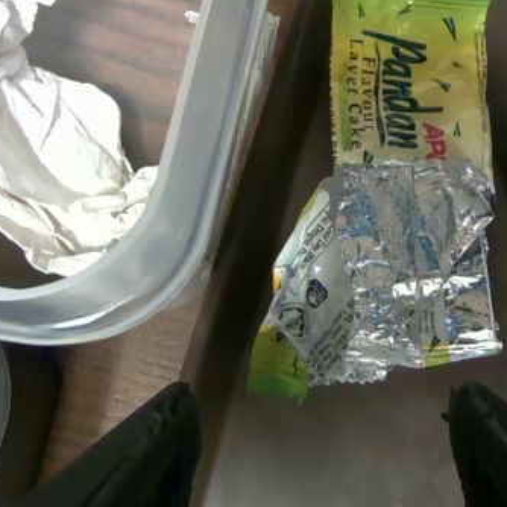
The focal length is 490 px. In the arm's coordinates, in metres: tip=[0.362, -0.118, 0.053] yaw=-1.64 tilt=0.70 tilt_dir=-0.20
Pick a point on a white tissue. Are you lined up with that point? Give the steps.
White tissue: pixel (2, 129)
Spot straight below the gripper: (307, 401)
Offset right in the picture ≈ -0.081 m
Offset up in the picture ≈ 0.066 m
Picture right, in the arm's axes = (cos(yaw), sin(yaw)) = (cos(-1.64), sin(-1.64)) = (-0.069, -0.998)
Picture up, in the arm's axes = (-sin(yaw), cos(yaw)) = (0.998, -0.069)
Move = offset right × picture right + offset up × picture up = -0.081 × (-0.069, -0.998) + 0.066 × (0.998, -0.069) = (0.071, 0.076) m
Target = tip + move = (0.362, -0.118) + (0.071, 0.076) = (0.433, -0.042) m
Length of the move = √(0.071² + 0.076²) = 0.104 m
Lined up (within 0.02 m)? 0.104 ≥ 0.02, so no
